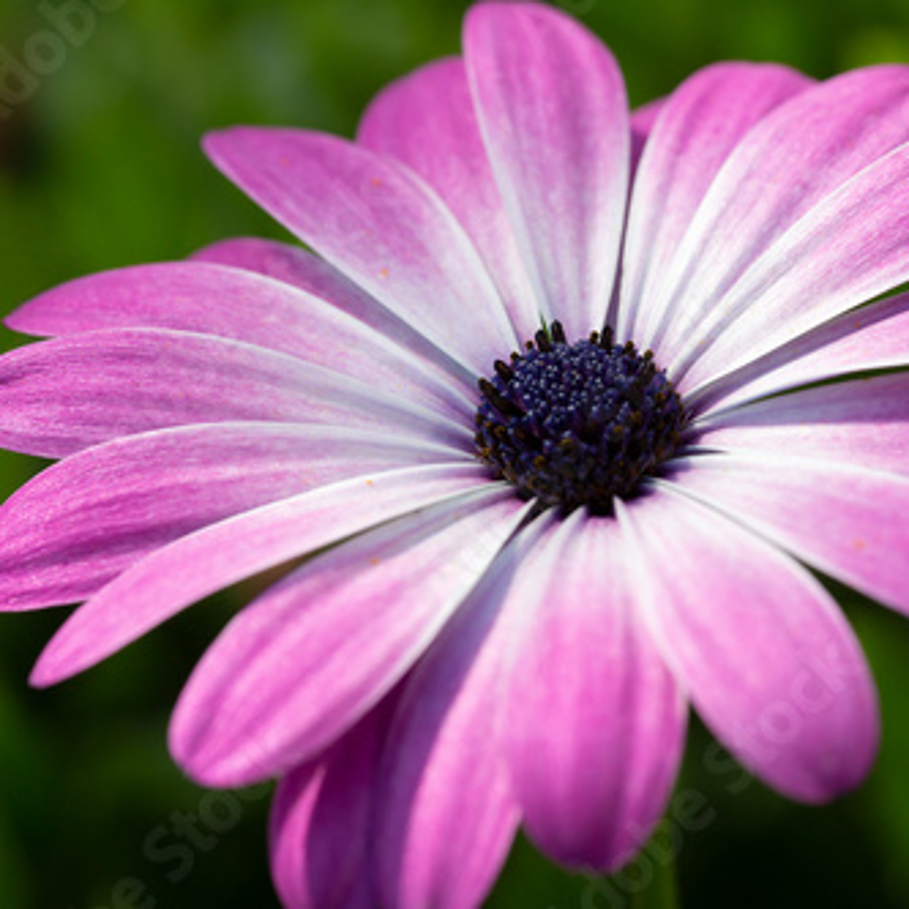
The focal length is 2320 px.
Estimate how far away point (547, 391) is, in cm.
13.2
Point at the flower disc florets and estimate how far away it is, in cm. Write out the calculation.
Pixel: (577, 419)
Edge pixels: (476, 424), (683, 413)
Span in the image = √((683 − 476)² + (424 − 413)²) = 207 px
Physical span ≈ 1.2 cm
Depth = focal length × physical span ÷ span in the image = 2320 × 1.2 ÷ 207 = 13.4 cm
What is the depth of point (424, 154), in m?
0.143
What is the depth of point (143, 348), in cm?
12.5
